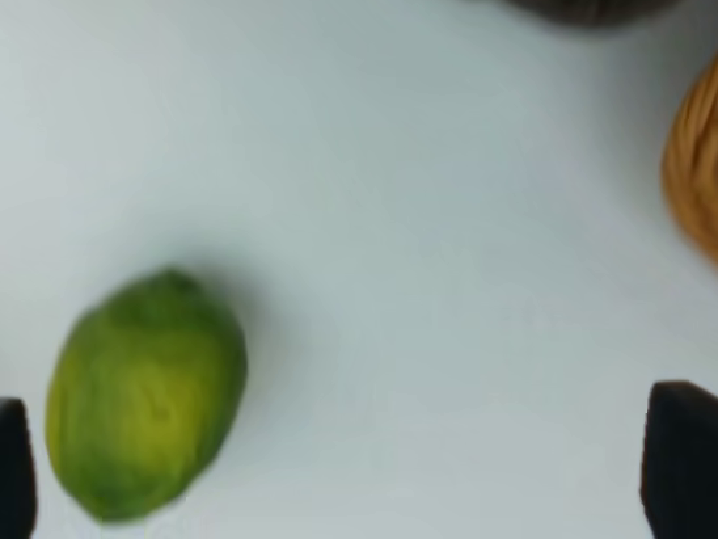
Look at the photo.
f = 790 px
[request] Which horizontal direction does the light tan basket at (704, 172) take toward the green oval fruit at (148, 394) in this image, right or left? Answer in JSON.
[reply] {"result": "left"}
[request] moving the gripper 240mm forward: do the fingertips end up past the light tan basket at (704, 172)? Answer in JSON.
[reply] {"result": true}
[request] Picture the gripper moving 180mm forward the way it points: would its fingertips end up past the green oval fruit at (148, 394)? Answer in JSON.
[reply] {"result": true}
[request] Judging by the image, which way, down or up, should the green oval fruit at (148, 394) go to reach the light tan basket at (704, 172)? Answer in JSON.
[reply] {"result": "up"}
